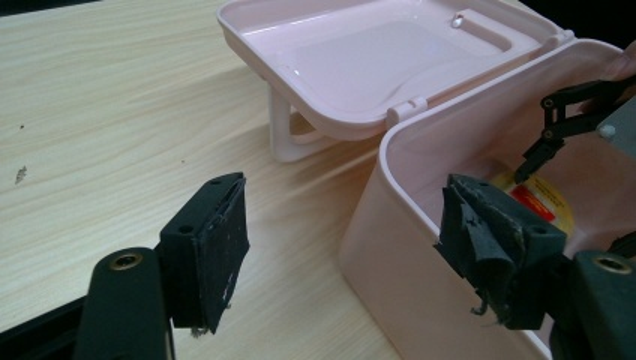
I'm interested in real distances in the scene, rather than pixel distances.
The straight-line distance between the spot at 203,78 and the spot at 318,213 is seven inches.
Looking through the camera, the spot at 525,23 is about ten inches away.
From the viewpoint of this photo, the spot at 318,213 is ten inches away.
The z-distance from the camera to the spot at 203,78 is thirteen inches.
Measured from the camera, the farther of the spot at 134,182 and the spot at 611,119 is the spot at 134,182.
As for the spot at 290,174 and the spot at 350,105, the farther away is the spot at 290,174.
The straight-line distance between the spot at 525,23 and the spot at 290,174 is nine inches.
